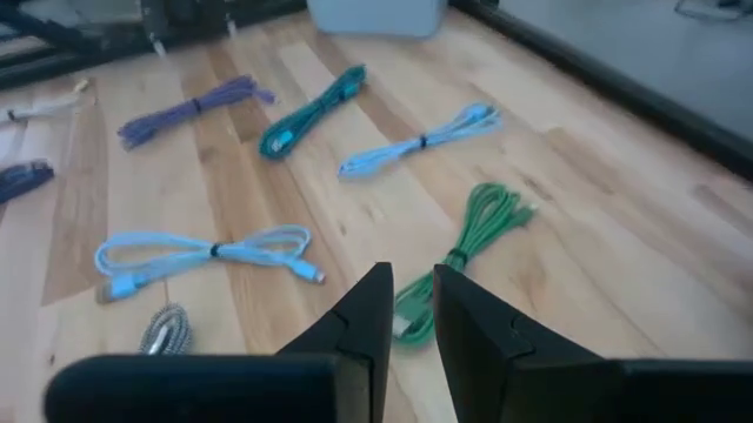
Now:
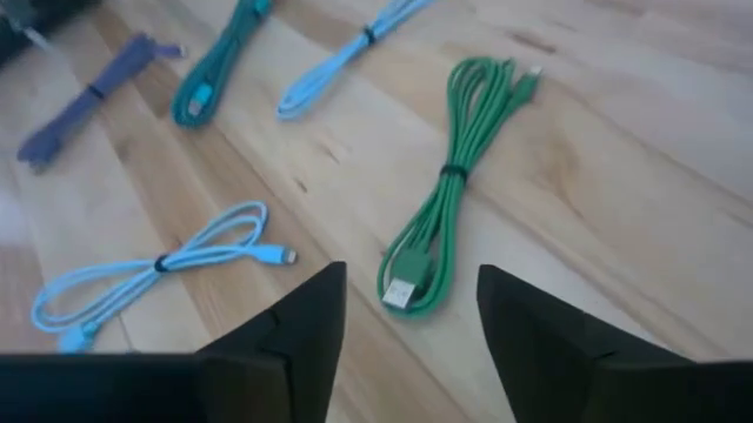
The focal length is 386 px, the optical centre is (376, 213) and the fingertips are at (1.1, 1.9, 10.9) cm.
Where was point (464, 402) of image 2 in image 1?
[421, 420]
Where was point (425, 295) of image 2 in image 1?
[416, 332]
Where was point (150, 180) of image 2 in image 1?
[221, 185]
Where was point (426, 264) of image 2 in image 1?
[422, 311]
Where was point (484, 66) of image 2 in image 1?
[498, 191]
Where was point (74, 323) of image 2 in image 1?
[126, 272]
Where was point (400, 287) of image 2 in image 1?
[401, 321]
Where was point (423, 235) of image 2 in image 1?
[426, 291]
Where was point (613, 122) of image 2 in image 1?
[576, 260]
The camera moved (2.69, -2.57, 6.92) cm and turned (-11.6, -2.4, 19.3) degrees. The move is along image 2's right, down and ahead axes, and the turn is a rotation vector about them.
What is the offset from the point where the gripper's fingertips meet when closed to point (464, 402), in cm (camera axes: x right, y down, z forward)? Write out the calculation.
Same point in image 1: (421, 420)
Lens distortion: small
Corrected for the turn = (421, 420) rotated by (11.6, 2.4, -19.3) degrees = (482, 304)
Shift in y = 304 - 402 = -98 px
Pixels from centre = 304 - 213 = 91 px
Depth = (focal length * move down - pixels from centre * move ahead) / shift = (386 * (-2.57) - 91 * 6.92) / (-98) = (-992.02 - 629.72) / (-98) = -1621.74 / (-98) = 16.5 cm
Right of the camera = (x - centre x) * depth / focal length = (464 - 376) * 16.5 / 386 = 3.8 cm
Down from the camera = (y - centre y) * depth / focal length = (402 - 213) * 16.5 / 386 = 8.1 cm
From the fingertips = (right, down, depth) - fingertips = (3.8, 8.1, 16.5) - (1.1, 1.9, 10.9) = (2.7, 6.2, 5.6) cm
Is that point where the fingertips would close? no
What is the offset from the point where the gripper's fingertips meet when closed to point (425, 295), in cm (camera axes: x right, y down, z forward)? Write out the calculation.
Same point in image 1: (416, 332)
Lens distortion: small
Corrected for the turn = (416, 332) rotated by (11.6, 2.4, -19.3) degrees = (454, 231)
Shift in y = 231 - 295 = -64 px
Pixels from centre = 231 - 213 = 18 px
Depth = (focal length * move down - pixels from centre * move ahead) / shift = (386 * (-2.57) - 18 * 6.92) / (-64) = (-992.02 - 124.56) / (-64) = -1116.58 / (-64) = 17.4 cm
Right of the camera = (x - centre x) * depth / focal length = (425 - 376) * 17.4 / 386 = 2.2 cm
Down from the camera = (y - centre y) * depth / focal length = (295 - 213) * 17.4 / 386 = 3.7 cm
From the fingertips = (right, down, depth) - fingertips = (2.2, 3.7, 17.4) - (1.1, 1.9, 10.9) = (1.1, 1.8, 6.5) cm
Is that point where the fingertips would close? no
